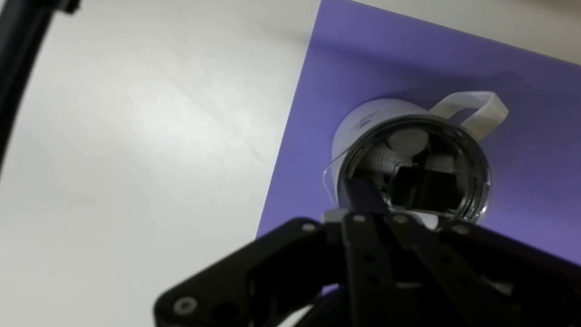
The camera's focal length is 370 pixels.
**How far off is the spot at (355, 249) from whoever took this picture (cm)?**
10.2

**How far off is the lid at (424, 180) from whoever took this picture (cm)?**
20.9

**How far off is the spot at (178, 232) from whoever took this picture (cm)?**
34.1

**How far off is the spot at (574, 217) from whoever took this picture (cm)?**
30.4

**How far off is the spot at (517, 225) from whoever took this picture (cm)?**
31.0

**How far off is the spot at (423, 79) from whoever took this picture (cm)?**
28.5

